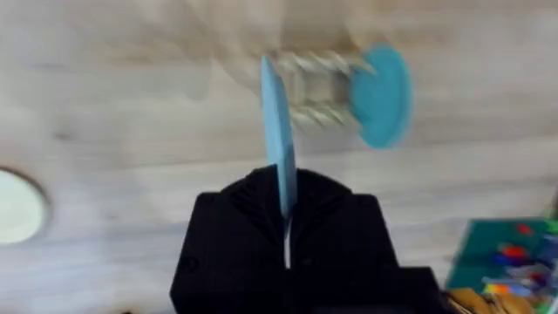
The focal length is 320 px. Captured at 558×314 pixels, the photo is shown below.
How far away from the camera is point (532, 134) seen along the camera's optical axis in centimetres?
48.1

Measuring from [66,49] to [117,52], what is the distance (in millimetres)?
52

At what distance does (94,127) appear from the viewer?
1.278 ft

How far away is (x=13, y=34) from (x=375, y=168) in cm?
46.7

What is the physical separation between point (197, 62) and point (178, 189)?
0.176 m

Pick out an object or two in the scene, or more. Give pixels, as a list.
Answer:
- light blue plate (277, 131)

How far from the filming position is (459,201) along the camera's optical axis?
52.0 cm

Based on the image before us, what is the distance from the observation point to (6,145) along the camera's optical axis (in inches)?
15.12

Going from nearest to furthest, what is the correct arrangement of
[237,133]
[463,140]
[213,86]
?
1. [213,86]
2. [237,133]
3. [463,140]

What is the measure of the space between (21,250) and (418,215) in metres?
0.593

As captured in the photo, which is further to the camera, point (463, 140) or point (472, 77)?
point (463, 140)

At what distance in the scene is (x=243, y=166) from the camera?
43.8 cm

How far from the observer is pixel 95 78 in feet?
1.204

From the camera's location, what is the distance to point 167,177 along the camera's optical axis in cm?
42.9

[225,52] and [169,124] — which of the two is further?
[169,124]

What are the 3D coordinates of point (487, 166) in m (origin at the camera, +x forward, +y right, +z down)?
(0.496, 0.319, 0.021)

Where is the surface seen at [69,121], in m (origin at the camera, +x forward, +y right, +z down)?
(0.383, -0.256, -0.037)

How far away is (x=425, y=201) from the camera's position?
1.671 ft
